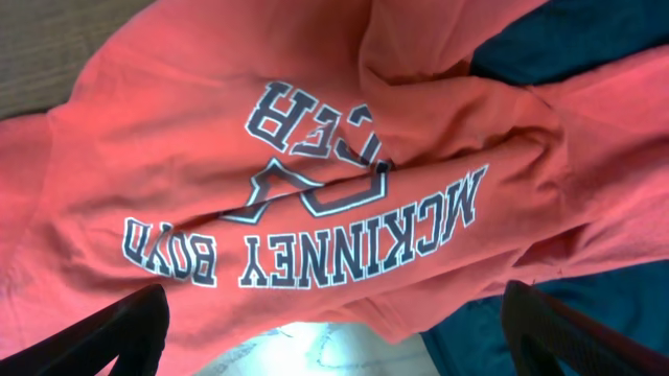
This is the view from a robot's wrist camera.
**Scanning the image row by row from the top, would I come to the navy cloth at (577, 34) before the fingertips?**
Yes.

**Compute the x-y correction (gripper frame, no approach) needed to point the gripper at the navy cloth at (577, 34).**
In the plane normal to the approach direction, the tool must move to align with the navy cloth at (577, 34) by 17.8 centimetres to the right and 7.0 centimetres up.

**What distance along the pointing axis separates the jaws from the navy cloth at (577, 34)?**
Along the gripper's pointing direction, the navy cloth at (577, 34) lies ahead of the fingertips by 19.8 centimetres.

